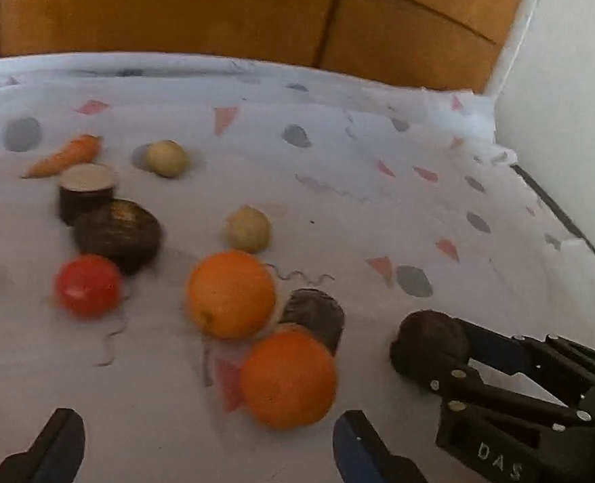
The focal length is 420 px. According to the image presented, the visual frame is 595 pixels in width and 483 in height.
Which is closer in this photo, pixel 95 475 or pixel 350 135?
pixel 95 475

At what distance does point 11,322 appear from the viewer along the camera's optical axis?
0.483 feet

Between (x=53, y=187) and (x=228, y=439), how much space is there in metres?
0.187

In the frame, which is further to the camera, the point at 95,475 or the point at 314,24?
the point at 314,24

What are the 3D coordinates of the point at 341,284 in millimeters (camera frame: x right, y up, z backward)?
(26, -25, -245)

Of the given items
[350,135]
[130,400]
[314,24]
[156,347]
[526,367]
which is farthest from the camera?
[314,24]

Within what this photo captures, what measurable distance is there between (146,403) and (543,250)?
0.428 m

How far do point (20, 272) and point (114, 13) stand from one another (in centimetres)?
32.1

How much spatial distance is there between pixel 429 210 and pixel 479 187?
0.144 meters

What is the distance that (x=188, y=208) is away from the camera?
0.253 m

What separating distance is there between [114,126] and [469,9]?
581 millimetres

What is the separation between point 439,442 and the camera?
14.1 centimetres

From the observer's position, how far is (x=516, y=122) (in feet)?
2.152

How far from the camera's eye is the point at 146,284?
0.635ft

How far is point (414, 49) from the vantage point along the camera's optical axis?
0.565 m

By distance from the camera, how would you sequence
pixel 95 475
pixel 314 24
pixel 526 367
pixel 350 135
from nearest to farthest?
pixel 95 475, pixel 526 367, pixel 350 135, pixel 314 24

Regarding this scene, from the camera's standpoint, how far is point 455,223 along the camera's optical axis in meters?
0.362

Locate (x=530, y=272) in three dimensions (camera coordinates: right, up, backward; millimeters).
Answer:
(223, -20, -351)

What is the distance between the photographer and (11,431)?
0.112m

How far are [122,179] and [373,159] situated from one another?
9.33 inches

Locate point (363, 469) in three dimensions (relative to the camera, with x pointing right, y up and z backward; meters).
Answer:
(0.017, -0.050, -0.083)

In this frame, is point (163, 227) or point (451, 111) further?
point (451, 111)

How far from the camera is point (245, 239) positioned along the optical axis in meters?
0.232
